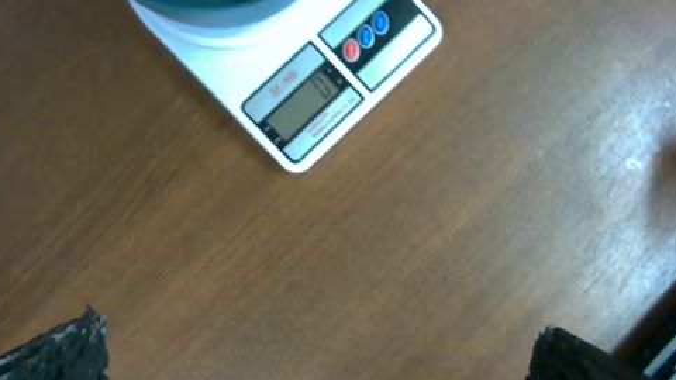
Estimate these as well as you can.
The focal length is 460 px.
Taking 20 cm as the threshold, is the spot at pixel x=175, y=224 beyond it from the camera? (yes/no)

yes

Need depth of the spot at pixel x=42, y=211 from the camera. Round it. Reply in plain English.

Somewhere near 32 cm.

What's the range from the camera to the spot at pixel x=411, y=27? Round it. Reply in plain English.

32 cm or so.

